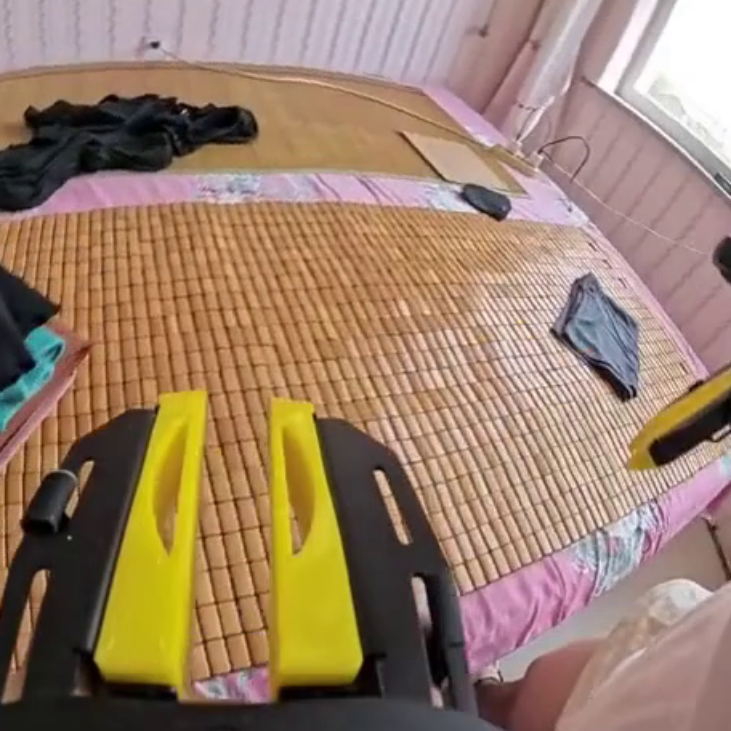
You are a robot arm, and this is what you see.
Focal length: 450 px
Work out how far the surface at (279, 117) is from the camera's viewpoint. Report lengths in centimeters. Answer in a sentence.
The z-distance from the camera to the surface at (279, 117) is 145.2 cm.
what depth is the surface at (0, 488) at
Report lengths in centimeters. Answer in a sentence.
The z-distance from the camera to the surface at (0, 488) is 47.0 cm.
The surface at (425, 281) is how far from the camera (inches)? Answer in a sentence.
The surface at (425, 281) sits 42.7 in from the camera.
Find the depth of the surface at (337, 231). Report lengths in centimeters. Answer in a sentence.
In this image, the depth of the surface at (337, 231) is roughly 109.7 cm.
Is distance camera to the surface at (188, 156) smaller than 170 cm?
yes
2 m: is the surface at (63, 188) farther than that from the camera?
no
